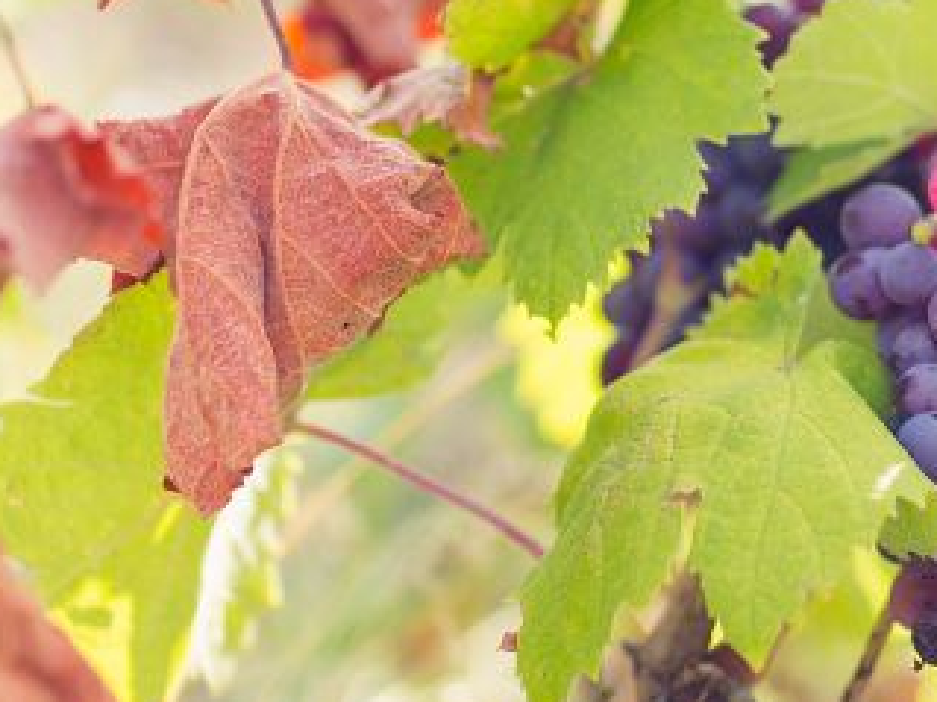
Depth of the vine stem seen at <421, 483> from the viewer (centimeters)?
Around 73.3 centimeters.
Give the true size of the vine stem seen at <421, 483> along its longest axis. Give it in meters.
Around 0.068 meters long.
